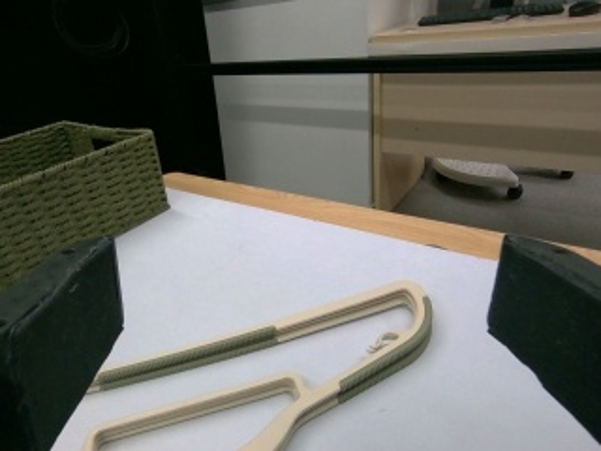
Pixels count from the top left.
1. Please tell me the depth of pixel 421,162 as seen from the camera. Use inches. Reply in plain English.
The distance from the camera to pixel 421,162 is 80.7 inches.
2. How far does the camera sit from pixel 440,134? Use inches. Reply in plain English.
The scene depth at pixel 440,134 is 57.5 inches.
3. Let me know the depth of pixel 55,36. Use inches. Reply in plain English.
The estimated depth of pixel 55,36 from the camera is 42.2 inches.
